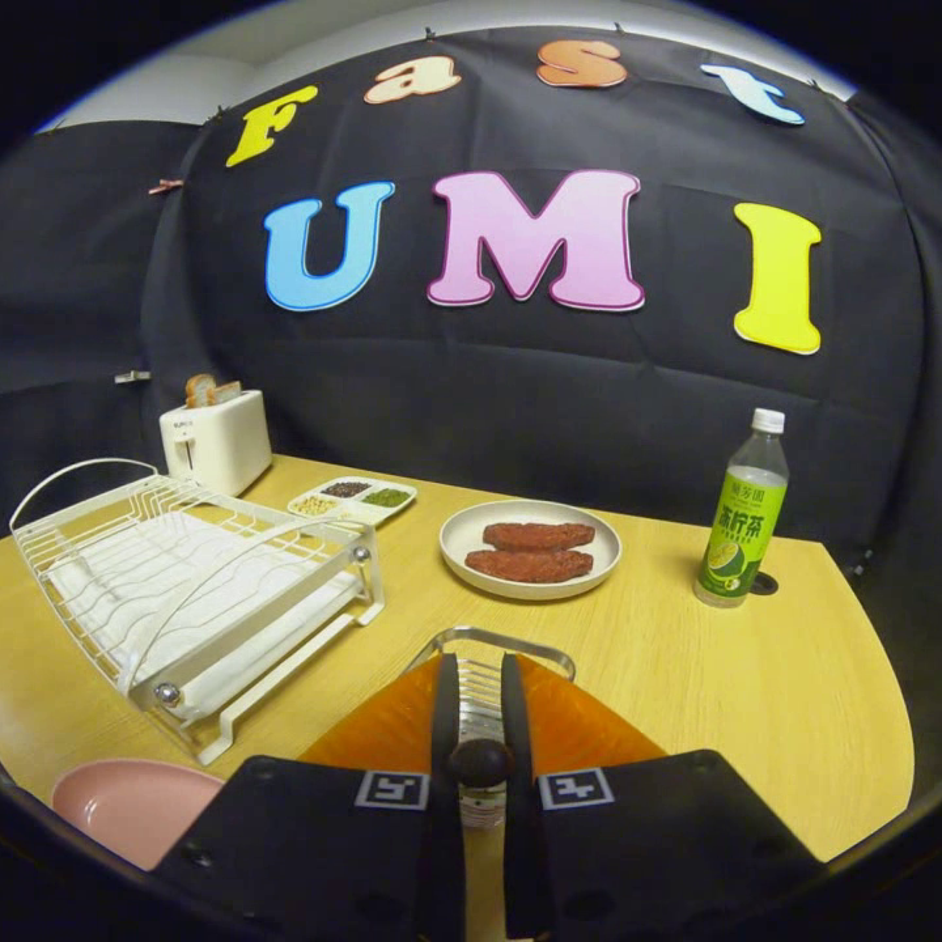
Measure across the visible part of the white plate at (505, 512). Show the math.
True span ≈ 18.9 cm
Opposite edges: (441, 550), (620, 550)
Apparent span = 620 - 441 = 179 px
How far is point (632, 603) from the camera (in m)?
0.367
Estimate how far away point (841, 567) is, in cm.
59.8
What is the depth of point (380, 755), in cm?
7.7
